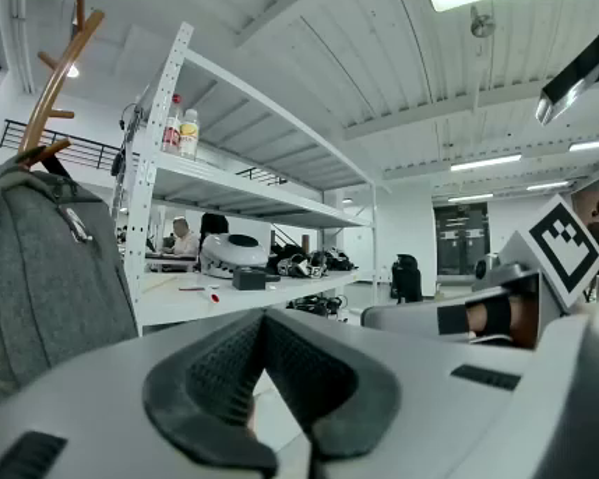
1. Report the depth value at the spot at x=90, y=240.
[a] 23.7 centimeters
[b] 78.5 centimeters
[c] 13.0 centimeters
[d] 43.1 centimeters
[a] 23.7 centimeters
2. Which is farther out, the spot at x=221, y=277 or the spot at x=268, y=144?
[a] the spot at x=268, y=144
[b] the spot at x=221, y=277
[a] the spot at x=268, y=144
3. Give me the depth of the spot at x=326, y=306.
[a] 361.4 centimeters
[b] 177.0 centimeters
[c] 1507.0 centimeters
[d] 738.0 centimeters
[b] 177.0 centimeters
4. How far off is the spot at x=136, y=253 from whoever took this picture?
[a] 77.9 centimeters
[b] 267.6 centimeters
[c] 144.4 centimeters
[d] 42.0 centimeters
[d] 42.0 centimeters
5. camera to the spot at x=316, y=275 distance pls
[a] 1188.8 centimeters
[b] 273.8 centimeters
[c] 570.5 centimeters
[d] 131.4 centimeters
[d] 131.4 centimeters
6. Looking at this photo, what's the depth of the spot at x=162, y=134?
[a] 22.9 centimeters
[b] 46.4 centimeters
[b] 46.4 centimeters
